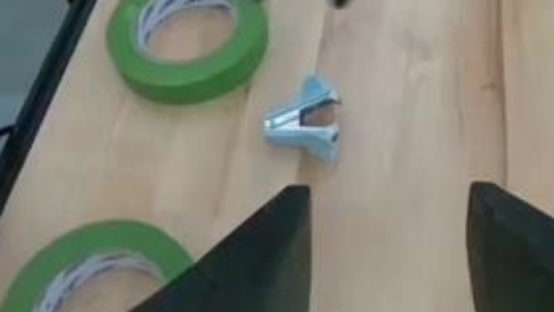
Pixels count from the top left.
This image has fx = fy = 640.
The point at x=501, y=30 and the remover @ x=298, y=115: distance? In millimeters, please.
I'd say 174 millimeters.
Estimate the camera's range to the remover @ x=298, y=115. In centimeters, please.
I'd say 43.7 centimeters.
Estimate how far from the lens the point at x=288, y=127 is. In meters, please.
0.435 meters or so.
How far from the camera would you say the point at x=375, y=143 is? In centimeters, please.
About 43.7 centimeters.
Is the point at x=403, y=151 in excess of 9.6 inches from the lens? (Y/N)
Y
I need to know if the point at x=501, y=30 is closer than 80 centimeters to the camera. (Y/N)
Y
